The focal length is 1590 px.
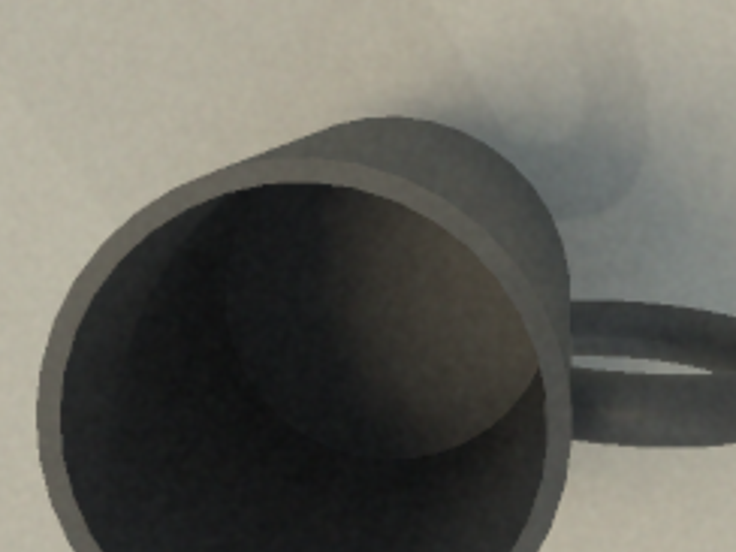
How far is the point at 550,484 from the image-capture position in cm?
19.9

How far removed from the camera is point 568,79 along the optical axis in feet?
0.952

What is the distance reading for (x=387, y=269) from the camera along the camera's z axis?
29.6cm

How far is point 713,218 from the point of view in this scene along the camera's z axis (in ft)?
0.954

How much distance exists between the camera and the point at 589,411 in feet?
0.690

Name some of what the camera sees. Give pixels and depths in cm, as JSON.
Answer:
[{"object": "mug", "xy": [357, 399], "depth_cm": 30.0}]

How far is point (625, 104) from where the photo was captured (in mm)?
290

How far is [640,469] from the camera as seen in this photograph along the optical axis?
0.299 m
